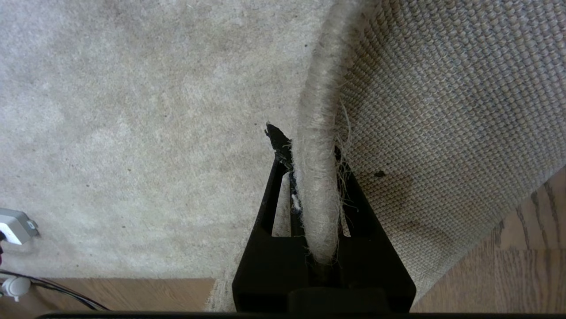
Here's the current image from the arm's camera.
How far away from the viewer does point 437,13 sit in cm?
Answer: 10.8 centimeters.
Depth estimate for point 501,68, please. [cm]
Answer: 11.3 centimeters.
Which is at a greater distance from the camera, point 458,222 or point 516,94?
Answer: Point 458,222.
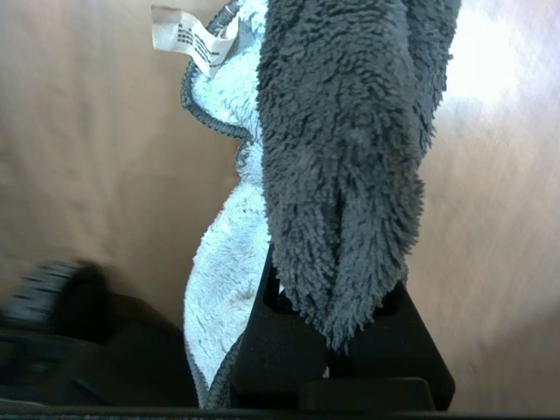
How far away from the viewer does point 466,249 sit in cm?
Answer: 45.8 centimeters.
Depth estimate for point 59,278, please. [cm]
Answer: 46.3 centimeters.
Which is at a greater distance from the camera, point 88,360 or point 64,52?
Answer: Point 64,52.
